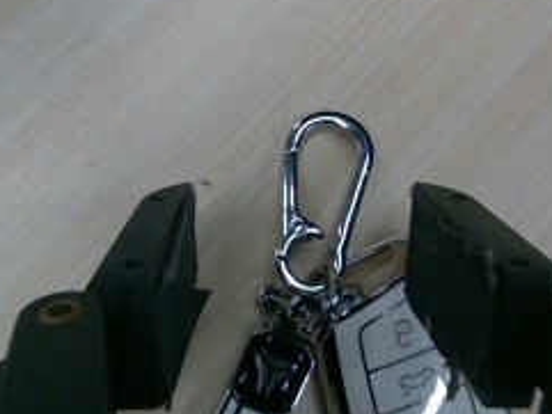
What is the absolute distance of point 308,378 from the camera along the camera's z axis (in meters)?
0.112

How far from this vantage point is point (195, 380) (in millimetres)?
121

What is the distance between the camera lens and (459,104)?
132 mm

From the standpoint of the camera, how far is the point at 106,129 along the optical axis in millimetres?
120

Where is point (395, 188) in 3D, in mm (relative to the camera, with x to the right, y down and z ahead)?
(31, -5, 129)

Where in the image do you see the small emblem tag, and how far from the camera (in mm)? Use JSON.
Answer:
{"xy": [271, 376], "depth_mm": 110}

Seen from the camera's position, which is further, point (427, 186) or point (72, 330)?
point (427, 186)

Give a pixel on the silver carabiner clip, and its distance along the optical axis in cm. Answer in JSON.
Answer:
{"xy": [326, 195], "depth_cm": 12.7}

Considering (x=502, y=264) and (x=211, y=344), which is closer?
(x=502, y=264)

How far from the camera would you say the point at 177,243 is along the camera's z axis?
0.083m

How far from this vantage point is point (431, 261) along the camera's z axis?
8.8cm

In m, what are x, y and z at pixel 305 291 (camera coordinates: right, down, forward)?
(0.007, 0.020, 0.120)

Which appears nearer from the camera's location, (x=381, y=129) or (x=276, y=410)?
(x=276, y=410)

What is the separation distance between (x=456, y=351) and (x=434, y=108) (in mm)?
71

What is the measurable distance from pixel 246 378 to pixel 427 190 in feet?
0.183

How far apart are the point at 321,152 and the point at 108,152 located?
5.3 centimetres

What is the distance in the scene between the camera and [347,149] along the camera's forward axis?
0.418ft

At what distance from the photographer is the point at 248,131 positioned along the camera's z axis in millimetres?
124

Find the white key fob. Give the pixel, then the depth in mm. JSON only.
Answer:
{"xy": [408, 380], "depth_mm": 115}

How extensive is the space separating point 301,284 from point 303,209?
0.74 inches
